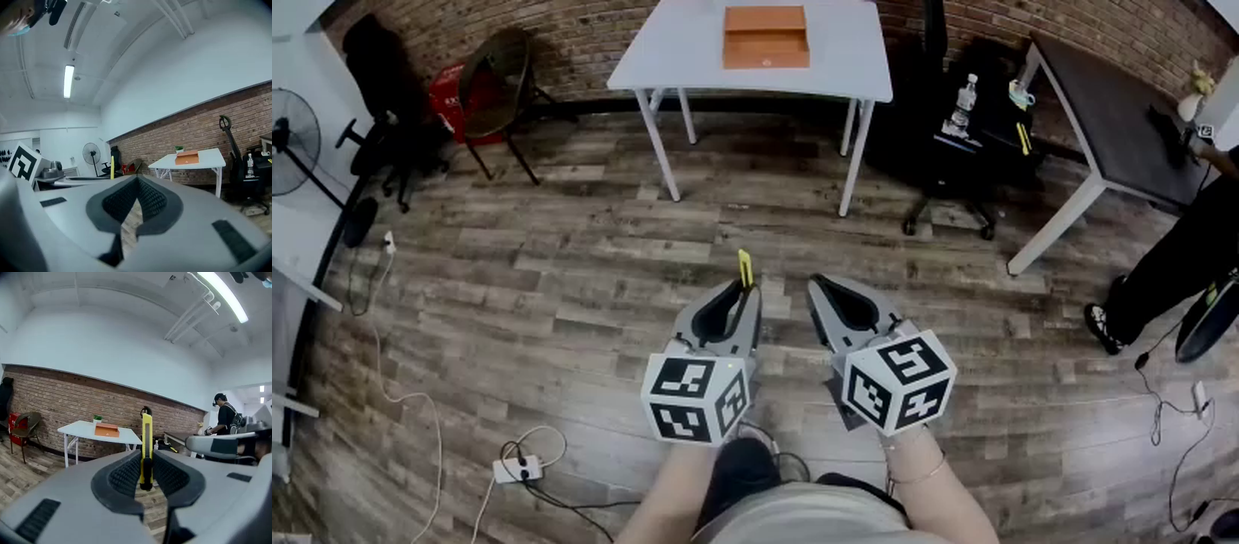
(1) How much farther from the viewer is point (137, 422) than the slim yellow utility knife at (146, 450)? A rough figure will do.
Solution: 1.5m farther.
(2) How much farther from the viewer is point (222, 371) than point (77, 387)? A rough figure will do.
Solution: 0.5m farther.
(3) How much farther from the viewer is point (180, 358) than point (85, 412)? A rough figure will do.
Solution: 0.4m farther.
(4) Find the depth of point (105, 405). A rough figure will do.
Solution: Estimated at 1.5m.
(5) Point (94, 378) is how far from the camera? A rough figure will do.
Solution: About 1.3m.
